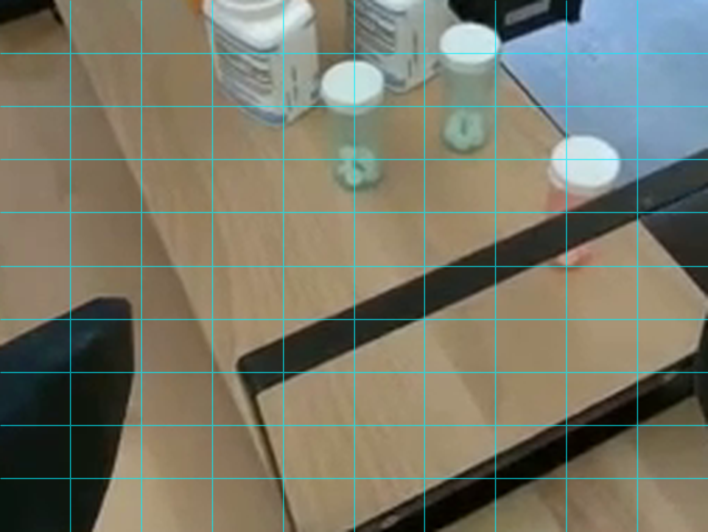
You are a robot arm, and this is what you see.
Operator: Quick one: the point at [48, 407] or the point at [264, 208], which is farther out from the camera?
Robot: point at [264, 208]
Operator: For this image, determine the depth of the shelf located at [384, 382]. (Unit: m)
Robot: 0.371
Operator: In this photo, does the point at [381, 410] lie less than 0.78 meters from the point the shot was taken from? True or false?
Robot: true
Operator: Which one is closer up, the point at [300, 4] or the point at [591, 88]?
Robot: point at [300, 4]
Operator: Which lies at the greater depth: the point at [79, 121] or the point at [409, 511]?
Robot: point at [79, 121]
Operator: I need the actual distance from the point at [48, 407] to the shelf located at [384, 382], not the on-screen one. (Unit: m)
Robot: 0.294
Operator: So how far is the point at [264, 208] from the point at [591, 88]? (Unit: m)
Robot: 1.295
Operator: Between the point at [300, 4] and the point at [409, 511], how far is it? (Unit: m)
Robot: 0.224
